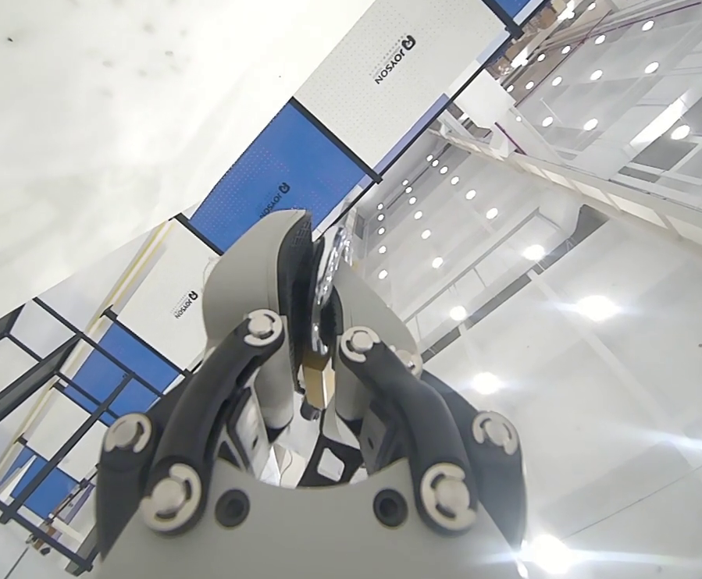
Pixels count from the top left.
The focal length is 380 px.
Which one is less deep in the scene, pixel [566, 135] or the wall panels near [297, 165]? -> The wall panels near [297, 165].
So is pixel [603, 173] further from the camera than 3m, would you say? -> Yes.
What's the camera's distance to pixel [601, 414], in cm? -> 556.8cm.
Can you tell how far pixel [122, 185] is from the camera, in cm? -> 29.0cm.
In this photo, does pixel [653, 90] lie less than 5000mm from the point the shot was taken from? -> No.
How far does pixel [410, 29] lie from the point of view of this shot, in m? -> 2.430m.
